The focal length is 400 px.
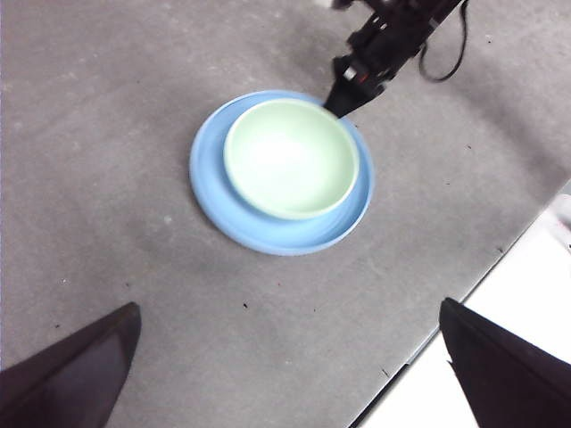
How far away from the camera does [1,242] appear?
43.2cm

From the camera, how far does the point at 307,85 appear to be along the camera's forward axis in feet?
1.990

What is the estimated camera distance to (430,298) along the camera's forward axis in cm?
46.0

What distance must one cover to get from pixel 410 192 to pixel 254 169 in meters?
0.210

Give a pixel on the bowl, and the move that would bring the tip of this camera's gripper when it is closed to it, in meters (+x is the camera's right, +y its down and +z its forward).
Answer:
(290, 158), offset (-0.003, -0.098, 0.365)

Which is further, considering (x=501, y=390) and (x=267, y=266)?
(x=267, y=266)

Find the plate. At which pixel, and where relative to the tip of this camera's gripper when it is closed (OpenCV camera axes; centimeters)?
(268,234), offset (-2.7, -0.8, 31.6)

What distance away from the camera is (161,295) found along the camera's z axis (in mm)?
424

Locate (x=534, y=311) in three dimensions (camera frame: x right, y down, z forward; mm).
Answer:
(278, 111, 466)

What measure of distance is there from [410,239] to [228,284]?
0.226 meters

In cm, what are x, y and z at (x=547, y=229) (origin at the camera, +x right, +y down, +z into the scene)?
(33.0, 2.0, 52.7)

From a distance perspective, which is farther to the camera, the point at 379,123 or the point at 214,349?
the point at 379,123

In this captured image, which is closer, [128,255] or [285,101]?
[128,255]

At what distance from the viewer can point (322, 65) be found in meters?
0.633

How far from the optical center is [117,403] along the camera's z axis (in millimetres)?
371

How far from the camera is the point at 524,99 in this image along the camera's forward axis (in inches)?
25.67

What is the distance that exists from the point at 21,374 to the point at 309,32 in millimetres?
678

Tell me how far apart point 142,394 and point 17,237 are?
21.9cm

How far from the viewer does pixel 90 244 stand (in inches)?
17.40
